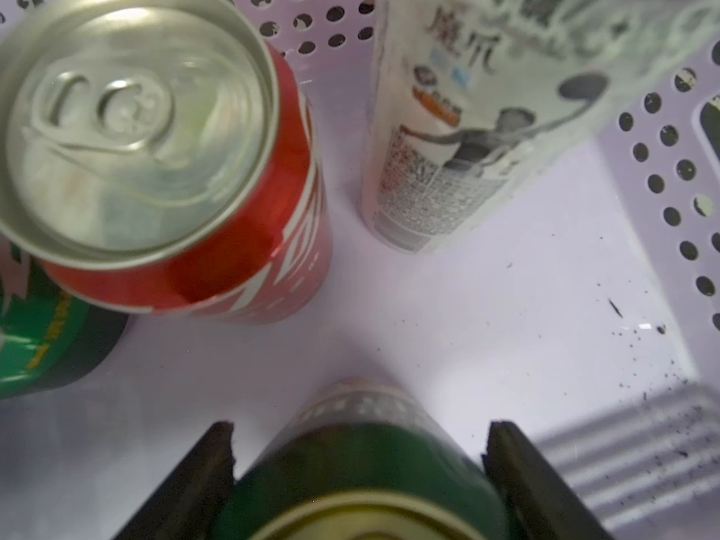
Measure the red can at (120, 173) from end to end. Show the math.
True size ≈ 5.3 cm
Edge pixels: (40, 262), (253, 28)
Apparent size = √((253 − 40)² + (262 − 28)²) = 316 px
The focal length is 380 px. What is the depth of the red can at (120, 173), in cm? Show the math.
Depth = focal length × true size / apparent size = 380 × 5.3 / 316 = 6.4 cm
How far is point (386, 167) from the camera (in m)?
0.108
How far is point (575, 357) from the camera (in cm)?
17.3
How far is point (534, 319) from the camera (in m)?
0.176
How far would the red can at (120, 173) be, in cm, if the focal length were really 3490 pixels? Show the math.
Depth = focal length × true size / apparent size = 3490 × 5.3 / 316 = 58.5 cm
